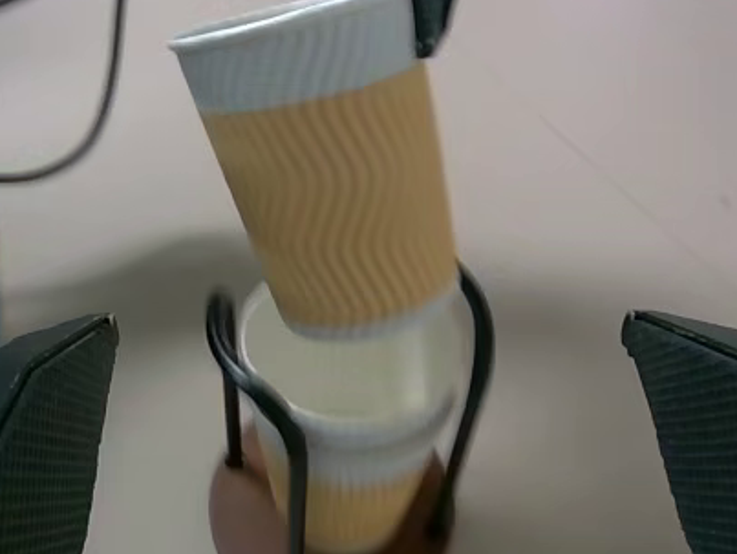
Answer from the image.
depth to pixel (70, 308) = 375 mm
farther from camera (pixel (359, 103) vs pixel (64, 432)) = pixel (359, 103)
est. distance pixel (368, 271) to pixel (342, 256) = 8 mm
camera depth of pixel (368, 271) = 195 mm
